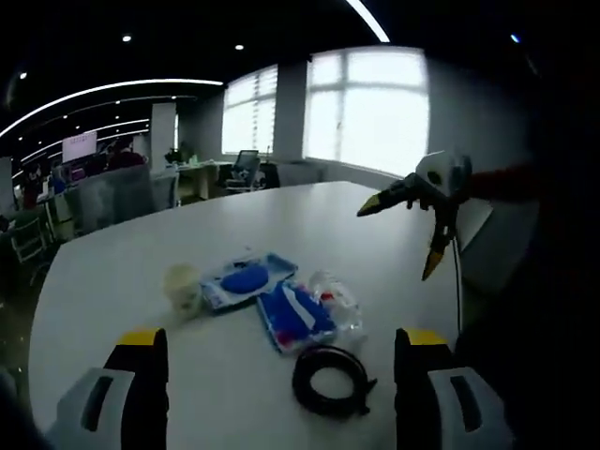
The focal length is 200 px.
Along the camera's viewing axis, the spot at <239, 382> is 218 mm out.
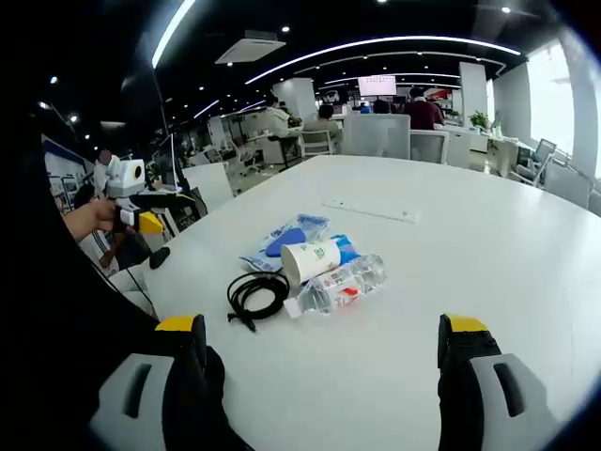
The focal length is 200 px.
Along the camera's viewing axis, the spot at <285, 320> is 315 mm out.
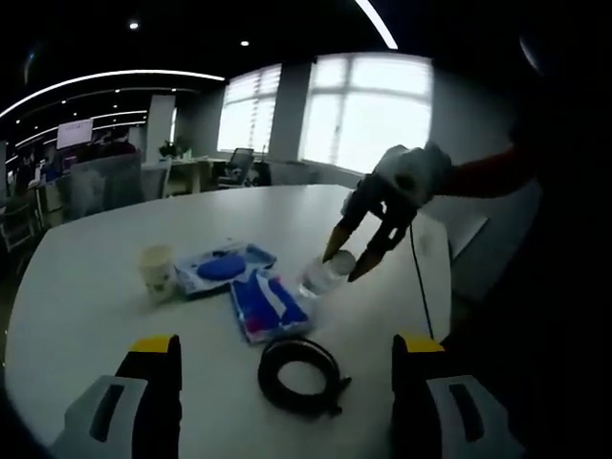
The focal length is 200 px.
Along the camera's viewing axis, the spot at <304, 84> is 2415 mm out.
